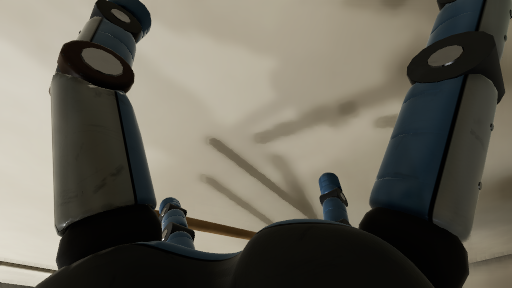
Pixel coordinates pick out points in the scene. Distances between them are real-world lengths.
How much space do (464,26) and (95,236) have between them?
12.6 centimetres

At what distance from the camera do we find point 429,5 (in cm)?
20.2

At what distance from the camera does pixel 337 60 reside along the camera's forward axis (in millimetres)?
236

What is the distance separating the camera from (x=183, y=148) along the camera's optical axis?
12.65 inches

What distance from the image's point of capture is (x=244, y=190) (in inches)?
15.88

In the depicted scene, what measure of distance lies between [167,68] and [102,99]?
198 mm

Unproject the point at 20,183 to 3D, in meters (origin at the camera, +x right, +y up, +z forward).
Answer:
(-0.445, -0.075, 0.366)

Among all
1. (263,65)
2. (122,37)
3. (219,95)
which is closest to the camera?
(122,37)

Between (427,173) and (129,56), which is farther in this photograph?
(129,56)

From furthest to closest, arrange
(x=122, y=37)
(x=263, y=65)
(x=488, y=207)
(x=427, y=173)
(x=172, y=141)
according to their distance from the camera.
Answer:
1. (x=488, y=207)
2. (x=172, y=141)
3. (x=263, y=65)
4. (x=122, y=37)
5. (x=427, y=173)

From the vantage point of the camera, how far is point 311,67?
0.788 feet

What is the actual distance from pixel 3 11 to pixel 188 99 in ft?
0.621

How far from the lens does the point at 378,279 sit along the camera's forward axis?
2.7 cm

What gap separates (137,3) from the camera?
111 millimetres

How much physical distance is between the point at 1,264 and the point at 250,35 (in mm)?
998

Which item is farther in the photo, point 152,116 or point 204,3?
point 152,116

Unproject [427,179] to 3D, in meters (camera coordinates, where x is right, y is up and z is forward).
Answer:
(0.044, -0.009, 0.049)

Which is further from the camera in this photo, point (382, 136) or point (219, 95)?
point (382, 136)

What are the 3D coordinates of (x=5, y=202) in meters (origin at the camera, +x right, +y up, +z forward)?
(-0.522, -0.122, 0.404)

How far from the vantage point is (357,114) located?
288mm

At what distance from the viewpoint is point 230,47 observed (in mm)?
222

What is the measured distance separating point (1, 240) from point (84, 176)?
82.1 centimetres

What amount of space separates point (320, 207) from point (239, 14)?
41.8 centimetres
